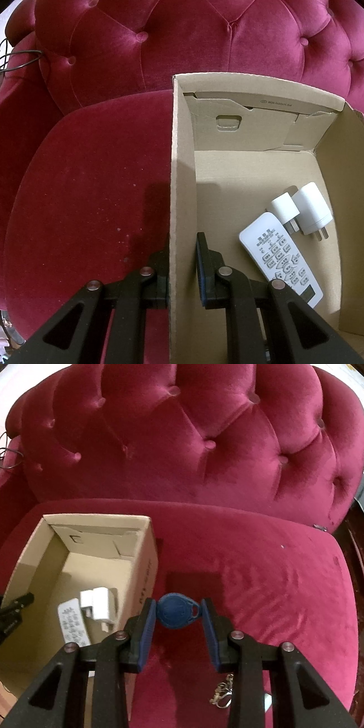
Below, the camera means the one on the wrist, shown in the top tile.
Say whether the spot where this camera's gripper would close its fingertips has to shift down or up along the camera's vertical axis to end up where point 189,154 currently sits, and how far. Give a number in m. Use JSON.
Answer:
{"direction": "up", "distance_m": 0.064}

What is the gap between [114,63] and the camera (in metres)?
0.298

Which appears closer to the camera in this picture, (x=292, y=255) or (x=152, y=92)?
(x=292, y=255)

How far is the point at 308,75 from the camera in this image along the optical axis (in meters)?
0.269

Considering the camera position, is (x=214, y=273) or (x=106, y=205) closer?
(x=214, y=273)

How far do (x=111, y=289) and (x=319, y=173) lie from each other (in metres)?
0.290

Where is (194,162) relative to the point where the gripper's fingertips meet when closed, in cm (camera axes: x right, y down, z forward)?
(0.9, -6.0, 1.9)

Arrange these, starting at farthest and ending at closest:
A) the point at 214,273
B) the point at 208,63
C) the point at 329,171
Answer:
the point at 208,63 → the point at 329,171 → the point at 214,273

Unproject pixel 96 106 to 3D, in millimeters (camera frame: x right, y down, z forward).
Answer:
(-208, -189, 359)

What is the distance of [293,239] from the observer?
0.547 ft

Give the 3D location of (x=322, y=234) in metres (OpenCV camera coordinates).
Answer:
(0.178, 0.063, 0.158)

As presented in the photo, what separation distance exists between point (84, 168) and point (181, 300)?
0.847ft

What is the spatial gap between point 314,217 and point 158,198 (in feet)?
0.604

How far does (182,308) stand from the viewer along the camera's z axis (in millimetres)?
68

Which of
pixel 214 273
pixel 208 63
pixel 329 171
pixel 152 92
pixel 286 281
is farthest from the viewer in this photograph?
pixel 152 92

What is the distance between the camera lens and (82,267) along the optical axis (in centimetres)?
17.1

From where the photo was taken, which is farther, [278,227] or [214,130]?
[214,130]

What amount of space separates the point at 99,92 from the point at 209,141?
32.1 centimetres

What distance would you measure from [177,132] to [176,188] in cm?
4.0

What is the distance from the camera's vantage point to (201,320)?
13.6 cm

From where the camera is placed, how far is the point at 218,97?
161 millimetres

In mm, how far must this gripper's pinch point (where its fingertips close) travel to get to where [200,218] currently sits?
67

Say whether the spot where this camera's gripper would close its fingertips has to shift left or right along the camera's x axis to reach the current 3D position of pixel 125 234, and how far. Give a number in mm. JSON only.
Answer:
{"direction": "left", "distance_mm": 68}

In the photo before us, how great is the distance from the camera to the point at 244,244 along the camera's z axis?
0.151 meters

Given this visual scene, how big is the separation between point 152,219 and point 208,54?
32.7 centimetres

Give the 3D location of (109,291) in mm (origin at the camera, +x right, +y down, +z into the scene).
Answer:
(-34, 50, 63)

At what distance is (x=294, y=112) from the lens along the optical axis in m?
0.164
